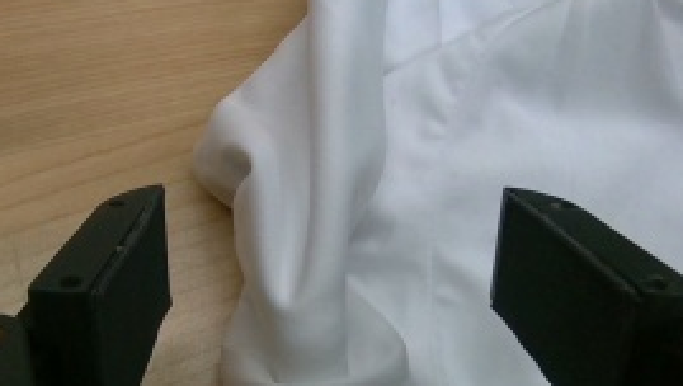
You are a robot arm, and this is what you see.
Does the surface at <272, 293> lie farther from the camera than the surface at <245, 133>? Nope
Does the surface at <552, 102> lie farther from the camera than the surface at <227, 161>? Yep
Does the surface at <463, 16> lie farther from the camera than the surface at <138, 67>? Yep
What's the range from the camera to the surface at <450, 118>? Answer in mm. 180 millimetres
